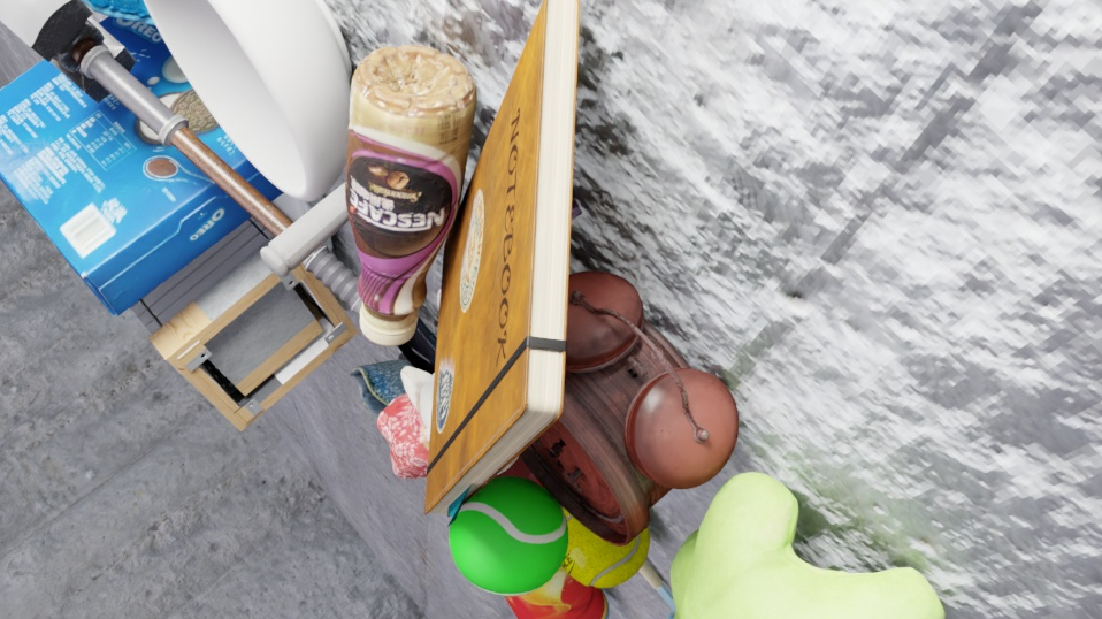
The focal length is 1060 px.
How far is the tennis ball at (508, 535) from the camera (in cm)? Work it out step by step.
Edge pixels: (448, 534), (567, 534)
True size ≈ 6.5 cm
Apparent size = 567 - 448 = 119 px
Depth = focal length × true size / apparent size = 1060 × 6.5 / 119 = 57.9 cm
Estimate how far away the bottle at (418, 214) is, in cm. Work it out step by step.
Edge pixels: (416, 45), (399, 345)
True size ≈ 15.6 cm
Apparent size = √((416 - 399)² + (345 - 45)²) = 300 px
Depth = focal length × true size / apparent size = 1060 × 15.6 / 300 = 55.1 cm
